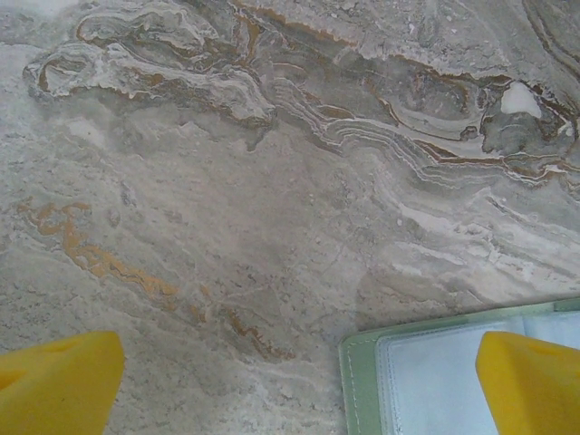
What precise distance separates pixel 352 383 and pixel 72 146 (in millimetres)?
152

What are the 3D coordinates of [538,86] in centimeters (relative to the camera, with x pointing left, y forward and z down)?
(-12.3, 17.7, -6.6)

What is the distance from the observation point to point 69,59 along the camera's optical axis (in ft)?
0.497

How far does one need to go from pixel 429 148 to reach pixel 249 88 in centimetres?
8.7

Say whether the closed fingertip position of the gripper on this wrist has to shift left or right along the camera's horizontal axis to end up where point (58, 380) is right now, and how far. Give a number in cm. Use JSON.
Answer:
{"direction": "left", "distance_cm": 4.9}

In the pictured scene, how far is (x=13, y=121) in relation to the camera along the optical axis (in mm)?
145

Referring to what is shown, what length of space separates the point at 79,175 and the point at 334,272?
114 millimetres

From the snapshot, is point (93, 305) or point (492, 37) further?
point (492, 37)

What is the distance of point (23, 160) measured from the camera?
144mm

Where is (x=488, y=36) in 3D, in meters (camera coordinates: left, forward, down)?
(-0.098, 0.178, -0.092)

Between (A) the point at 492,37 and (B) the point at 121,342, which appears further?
(A) the point at 492,37

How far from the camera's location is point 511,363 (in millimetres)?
79

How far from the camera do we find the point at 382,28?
17.1 cm

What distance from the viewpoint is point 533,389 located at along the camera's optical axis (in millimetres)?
72

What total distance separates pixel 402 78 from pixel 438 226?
7.2 centimetres

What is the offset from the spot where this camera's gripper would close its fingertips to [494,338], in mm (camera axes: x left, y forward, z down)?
(-48, -7, -6)

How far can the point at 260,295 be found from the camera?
0.482 ft

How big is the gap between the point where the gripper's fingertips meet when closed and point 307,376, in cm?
6.0

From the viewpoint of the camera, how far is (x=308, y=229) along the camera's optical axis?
6.03 inches

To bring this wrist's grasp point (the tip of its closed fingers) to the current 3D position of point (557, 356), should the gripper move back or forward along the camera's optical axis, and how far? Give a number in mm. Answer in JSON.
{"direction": "back", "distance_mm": 19}

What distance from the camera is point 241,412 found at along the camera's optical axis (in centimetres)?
14.0

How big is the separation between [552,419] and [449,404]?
3.65 inches

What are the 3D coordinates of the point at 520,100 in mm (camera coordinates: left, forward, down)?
(-112, 175, -59)

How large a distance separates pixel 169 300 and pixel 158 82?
0.308 feet
